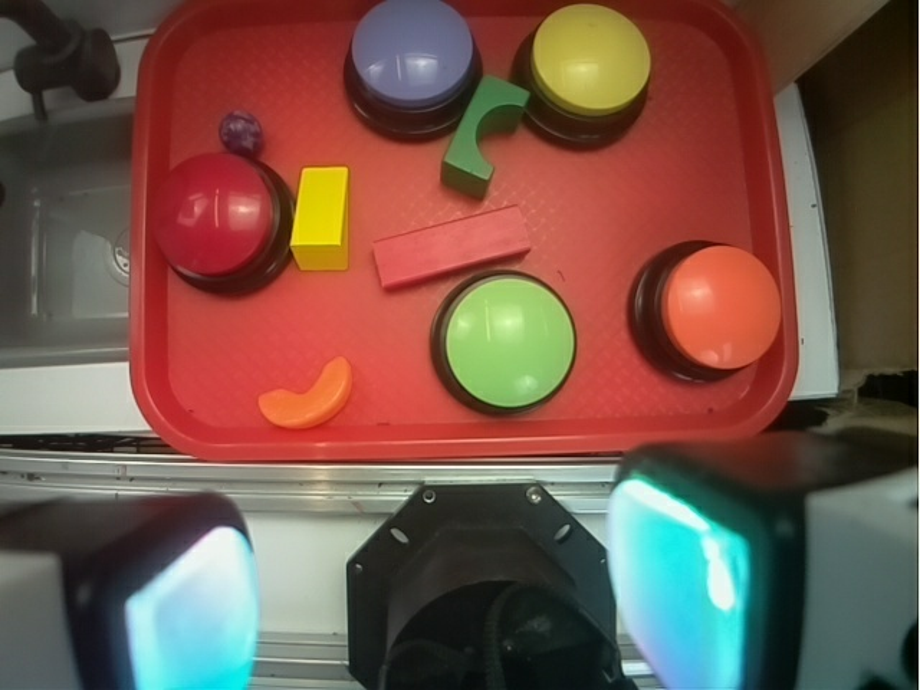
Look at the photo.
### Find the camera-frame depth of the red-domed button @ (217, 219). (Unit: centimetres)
26.7 cm

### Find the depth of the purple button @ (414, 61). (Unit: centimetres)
27.1 cm

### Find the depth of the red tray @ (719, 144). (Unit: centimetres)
30.9 cm

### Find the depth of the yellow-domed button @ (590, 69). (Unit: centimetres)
27.2 cm

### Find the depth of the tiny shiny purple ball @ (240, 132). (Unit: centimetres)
28.2 cm

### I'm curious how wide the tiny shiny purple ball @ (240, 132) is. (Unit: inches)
1.0 in

